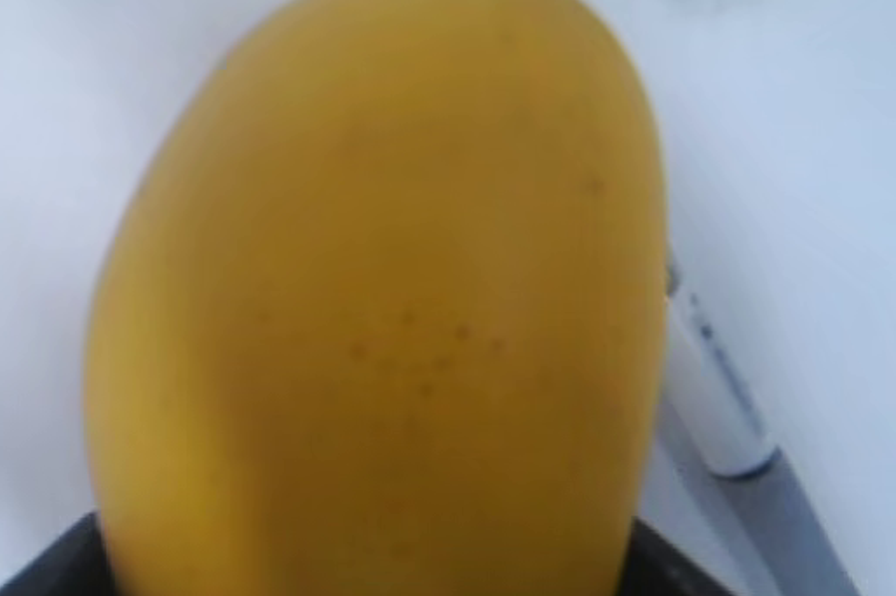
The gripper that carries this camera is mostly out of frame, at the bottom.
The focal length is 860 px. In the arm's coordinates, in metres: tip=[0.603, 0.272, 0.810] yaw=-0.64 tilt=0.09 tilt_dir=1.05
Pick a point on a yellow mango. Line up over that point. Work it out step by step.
Yellow mango: at (375, 349)
Where the gripper would land: (354, 570)
Gap right in the picture ~ 0.001 m
Gap up in the picture ~ 0.042 m
Picture right, in the arm's axes = (cos(yaw), sin(yaw)) = (cos(-0.64), sin(-0.64)) = (0.802, -0.597)
Picture up, in the arm's axes = (-sin(yaw), cos(yaw)) = (0.597, 0.802)
Move = gap right * picture right + gap up * picture up = 0.001 * (0.802, -0.597) + 0.042 * (0.597, 0.802) = (0.026, 0.033) m
Goal = tip + move = (0.603, 0.272) + (0.026, 0.033) = (0.629, 0.305) m
Distance to move = sqrt(0.026**2 + 0.033**2) = 0.042 m
Lined up to begin with (within 0.02 m)? 0.042 >= 0.02, so no
